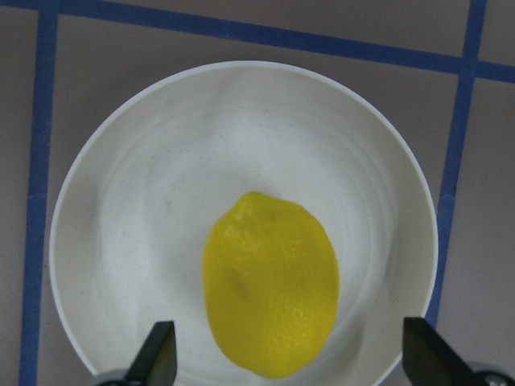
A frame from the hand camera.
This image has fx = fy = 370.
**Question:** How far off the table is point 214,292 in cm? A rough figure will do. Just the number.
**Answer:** 5

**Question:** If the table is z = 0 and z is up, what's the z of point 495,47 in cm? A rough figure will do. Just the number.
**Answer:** 0

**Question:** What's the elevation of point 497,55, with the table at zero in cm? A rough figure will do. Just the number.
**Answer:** 0

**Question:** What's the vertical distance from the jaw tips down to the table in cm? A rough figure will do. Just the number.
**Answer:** 6

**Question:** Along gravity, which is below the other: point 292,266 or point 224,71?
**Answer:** point 224,71

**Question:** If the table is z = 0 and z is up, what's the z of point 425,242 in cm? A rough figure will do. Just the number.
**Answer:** 2

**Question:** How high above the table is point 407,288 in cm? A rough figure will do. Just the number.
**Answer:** 2

